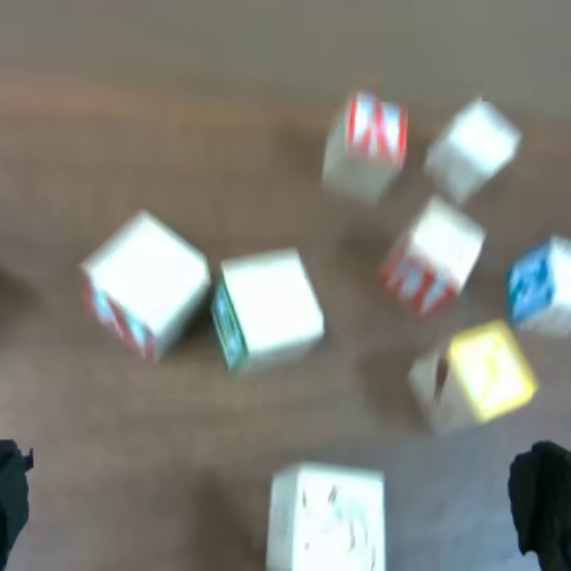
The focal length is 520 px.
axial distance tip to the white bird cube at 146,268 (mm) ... 89
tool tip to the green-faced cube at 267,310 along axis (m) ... 0.088
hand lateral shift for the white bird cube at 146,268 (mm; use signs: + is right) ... -45
